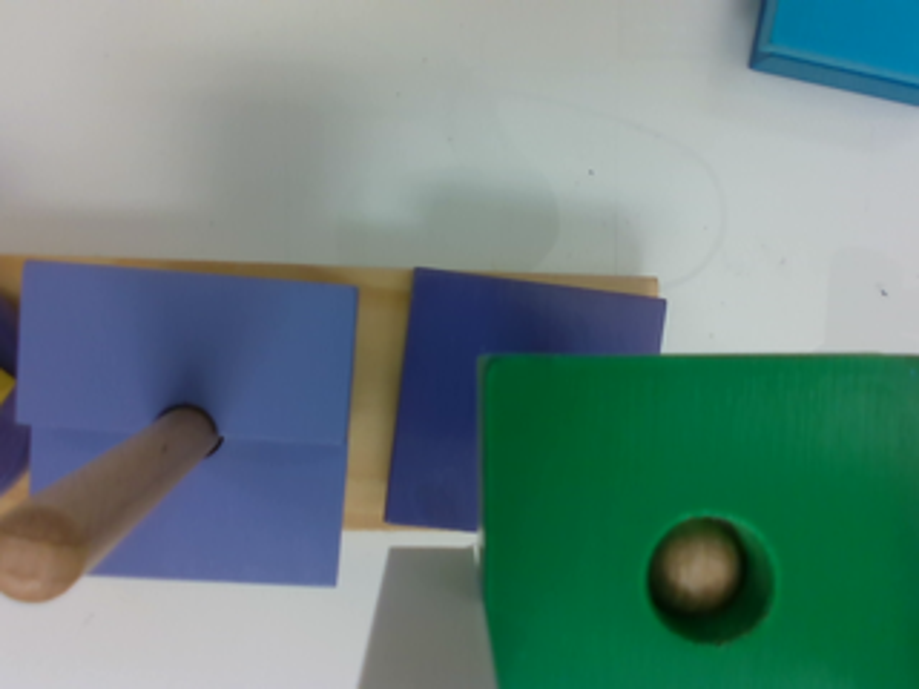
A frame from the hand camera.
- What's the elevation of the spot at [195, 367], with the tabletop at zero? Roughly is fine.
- 4 inches.
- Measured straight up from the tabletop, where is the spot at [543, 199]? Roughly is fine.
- 0 inches.
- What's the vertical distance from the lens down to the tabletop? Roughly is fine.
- 12 inches.
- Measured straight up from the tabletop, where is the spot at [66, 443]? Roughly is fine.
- 3 inches.
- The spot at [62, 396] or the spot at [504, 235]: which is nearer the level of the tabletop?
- The spot at [504, 235].
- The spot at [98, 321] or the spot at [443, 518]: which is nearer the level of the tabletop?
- The spot at [443, 518].
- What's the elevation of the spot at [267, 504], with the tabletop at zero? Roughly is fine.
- 3 inches.
